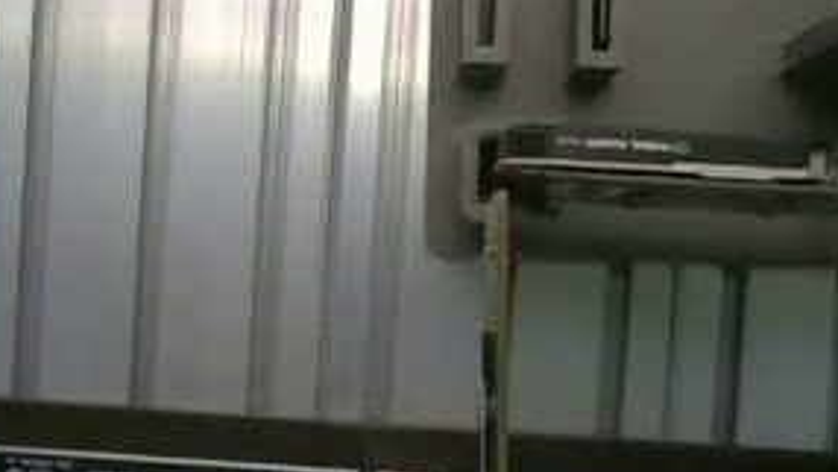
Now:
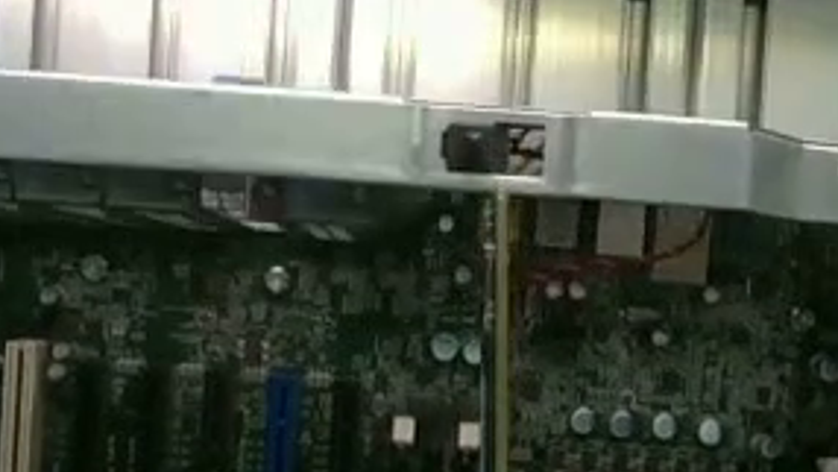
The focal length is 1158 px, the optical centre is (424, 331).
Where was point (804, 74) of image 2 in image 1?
[783, 339]
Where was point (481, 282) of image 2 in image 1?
out of view
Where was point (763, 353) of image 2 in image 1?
out of view
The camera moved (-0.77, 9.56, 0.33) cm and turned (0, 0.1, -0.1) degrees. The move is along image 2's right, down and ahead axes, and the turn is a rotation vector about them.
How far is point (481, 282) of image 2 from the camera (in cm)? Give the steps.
In image 1: out of view, so can't triangulate
Depth by eye: about 37.3 cm
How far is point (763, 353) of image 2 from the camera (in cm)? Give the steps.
In image 1: out of view, so can't triangulate
Depth by eye: about 37.7 cm
